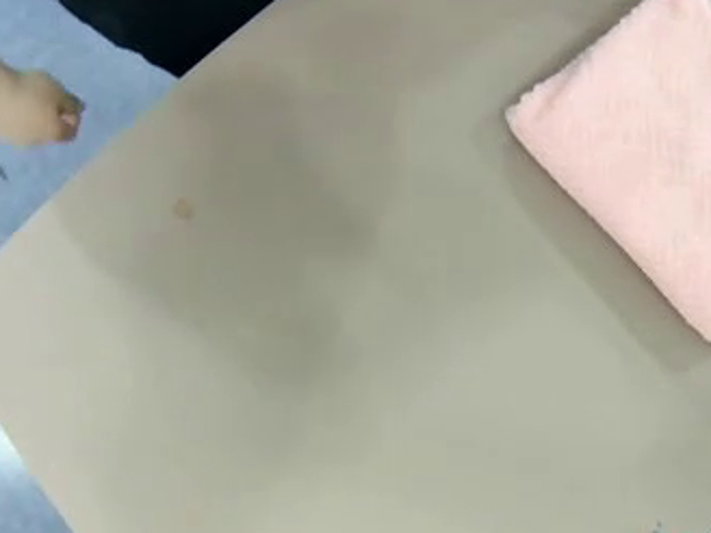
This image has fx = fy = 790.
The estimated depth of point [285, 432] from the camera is 63.0 cm.
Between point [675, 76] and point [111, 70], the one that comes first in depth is point [675, 76].
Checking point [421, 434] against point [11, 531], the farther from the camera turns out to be point [11, 531].
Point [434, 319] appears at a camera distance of 63.2 cm.
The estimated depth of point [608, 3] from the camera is 66.7 cm.
